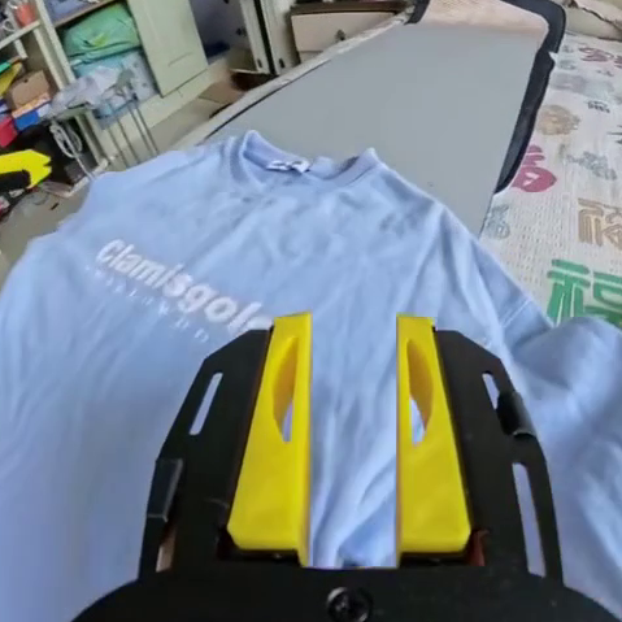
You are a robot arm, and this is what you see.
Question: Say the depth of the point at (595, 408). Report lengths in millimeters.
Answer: Approx. 172 millimeters.

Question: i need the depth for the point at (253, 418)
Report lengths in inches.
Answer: Approx. 3.2 inches.

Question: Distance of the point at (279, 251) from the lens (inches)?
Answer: Approx. 12.8 inches.

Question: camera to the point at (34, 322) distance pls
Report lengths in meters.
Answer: Approx. 0.331 meters.

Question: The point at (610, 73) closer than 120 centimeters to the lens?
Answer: Yep.

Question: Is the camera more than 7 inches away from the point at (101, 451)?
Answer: Yep.

